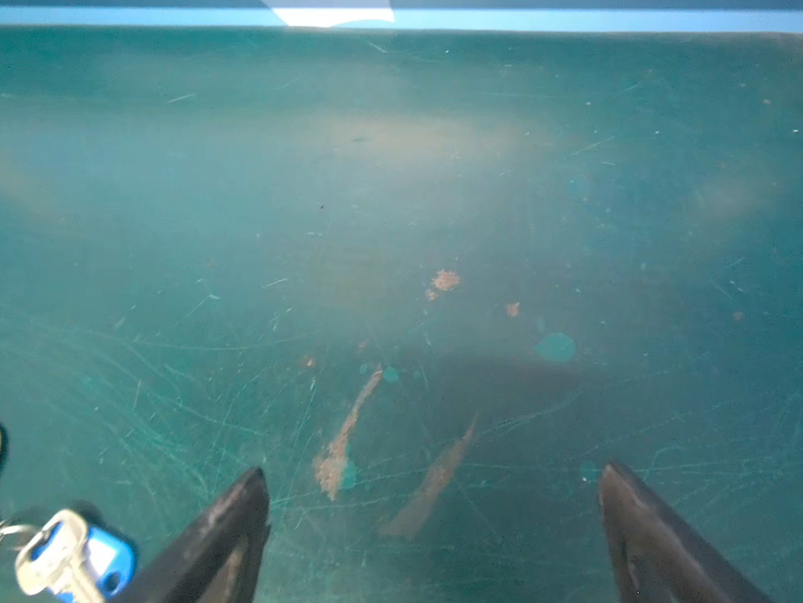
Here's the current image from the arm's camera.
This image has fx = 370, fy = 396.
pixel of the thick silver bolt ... Thick silver bolt not visible.
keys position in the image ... column 68, row 558
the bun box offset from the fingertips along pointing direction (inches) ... No bun box visible.
